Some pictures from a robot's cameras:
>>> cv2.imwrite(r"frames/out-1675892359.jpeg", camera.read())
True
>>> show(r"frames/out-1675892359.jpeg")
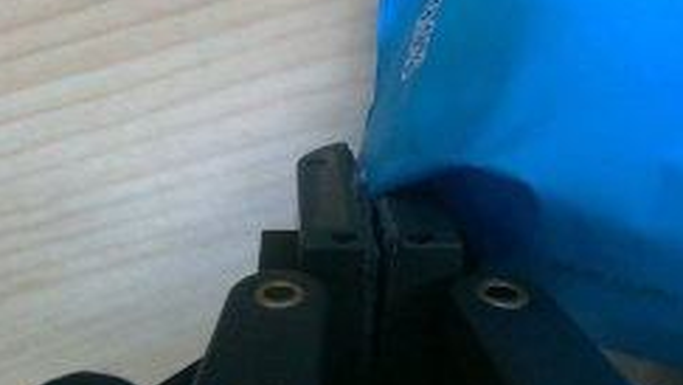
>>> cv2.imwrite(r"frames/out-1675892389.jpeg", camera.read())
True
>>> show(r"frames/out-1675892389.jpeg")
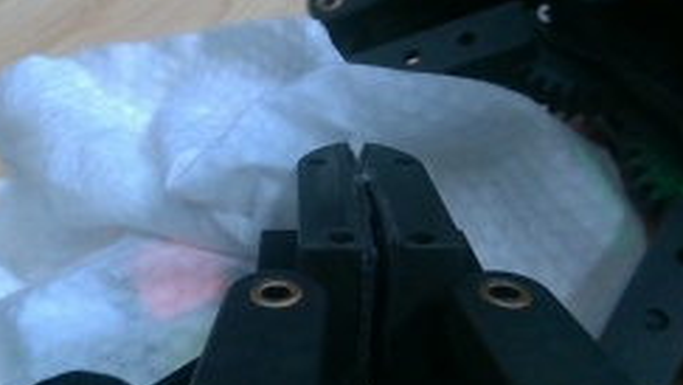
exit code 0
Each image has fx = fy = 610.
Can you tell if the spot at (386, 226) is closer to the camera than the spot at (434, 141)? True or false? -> true
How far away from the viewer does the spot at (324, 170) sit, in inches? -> 3.9
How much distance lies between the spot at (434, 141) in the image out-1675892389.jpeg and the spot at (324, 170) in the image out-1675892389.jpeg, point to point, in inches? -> 1.1
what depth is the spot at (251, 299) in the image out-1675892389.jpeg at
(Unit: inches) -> 2.8
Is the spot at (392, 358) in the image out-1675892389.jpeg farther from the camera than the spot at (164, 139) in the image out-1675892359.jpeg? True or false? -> false
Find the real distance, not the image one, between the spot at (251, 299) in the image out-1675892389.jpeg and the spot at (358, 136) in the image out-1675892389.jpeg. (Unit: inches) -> 2.4
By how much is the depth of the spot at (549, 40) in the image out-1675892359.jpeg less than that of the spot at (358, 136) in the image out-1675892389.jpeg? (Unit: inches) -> 1.9
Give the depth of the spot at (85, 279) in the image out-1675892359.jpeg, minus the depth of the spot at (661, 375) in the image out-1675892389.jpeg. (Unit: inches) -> 1.2
